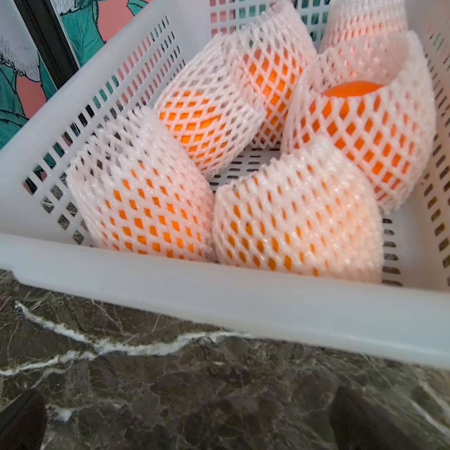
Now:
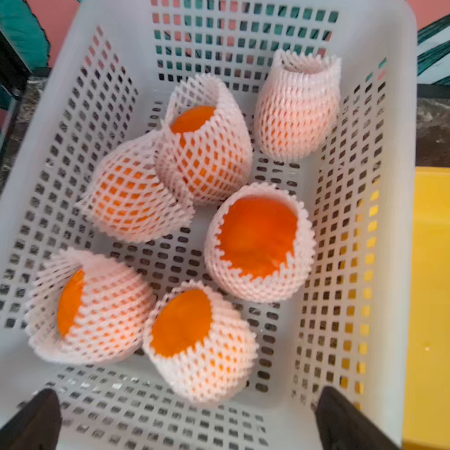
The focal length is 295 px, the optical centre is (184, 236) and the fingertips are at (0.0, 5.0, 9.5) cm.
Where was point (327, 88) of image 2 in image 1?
[400, 1]
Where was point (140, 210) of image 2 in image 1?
[205, 110]
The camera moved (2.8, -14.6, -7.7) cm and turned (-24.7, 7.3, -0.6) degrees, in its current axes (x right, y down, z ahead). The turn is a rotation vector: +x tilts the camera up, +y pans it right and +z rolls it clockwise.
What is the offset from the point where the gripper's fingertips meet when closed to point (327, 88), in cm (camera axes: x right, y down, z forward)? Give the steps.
Match in image 1: (400, 1)
Lens distortion: small
With the camera's turn undone = (400, 1) rotated by (24.7, -7.3, 0.6) degrees = (467, -279)
Disparity in y = -279 - 88 = -367 px
Pixels from centre = -279 - 236 = -515 px
Depth = (focal length · move down - pixels from centre · move ahead) / disparity = (295 · (-14.6) - (-515) · (-7.7)) / (-367) = (-4307 - 3965.5) / (-367) = -8272.5 / (-367) = 22.5 cm
Right of the camera ≈ 11.0 cm
Down from the camera ≈ -10.7 cm
From the fingertips = (right, down, depth) - fingertips = (11.0, -10.7, 22.5) - (0.0, 5.0, 9.5) = (11.0, -15.7, 13.0) cm
If I closed now, would that point be between the fingertips? no
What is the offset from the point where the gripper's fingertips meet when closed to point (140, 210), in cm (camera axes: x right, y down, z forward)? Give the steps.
Match in image 1: (205, 110)
Lens distortion: small
With the camera's turn undone = (205, 110) rotated by (24.7, -7.3, 0.6) degrees = (170, -89)
Disparity in y = -89 - 210 = -299 px
Pixels from centre = -89 - 236 = -325 px
Depth = (focal length · move down - pixels from centre · move ahead) / disparity = (295 · (-14.6) - (-325) · (-7.7)) / (-299) = (-4307 - 2502.5) / (-299) = -6809.5 / (-299) = 22.8 cm
Right of the camera = (x - centre x) · depth / focal length = (140 - 184) · 22.8 / 295 = -3.4 cm
Down from the camera = (y - centre y) · depth / focal length = (210 - 236) · 22.8 / 295 = -2.0 cm
From the fingertips = (right, down, depth) - fingertips = (-3.4, -2.0, 22.8) - (0.0, 5.0, 9.5) = (-3.4, -7.0, 13.3) cm
If I closed now, would that point be between the fingertips? no
